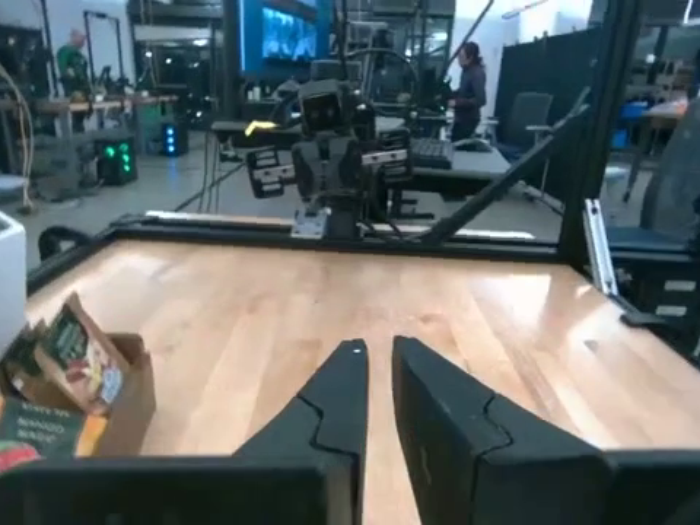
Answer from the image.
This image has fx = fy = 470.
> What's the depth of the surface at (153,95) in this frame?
408.5 centimetres.
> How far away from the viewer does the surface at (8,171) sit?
339.1 centimetres.
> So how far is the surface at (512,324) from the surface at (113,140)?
375.1 centimetres.
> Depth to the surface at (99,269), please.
64.0 centimetres.
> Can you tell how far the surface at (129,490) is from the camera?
3.5 centimetres.
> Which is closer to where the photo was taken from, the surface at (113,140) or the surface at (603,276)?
The surface at (603,276).
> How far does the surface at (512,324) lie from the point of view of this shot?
55.1 centimetres.
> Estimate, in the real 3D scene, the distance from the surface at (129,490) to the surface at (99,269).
69.0 centimetres.
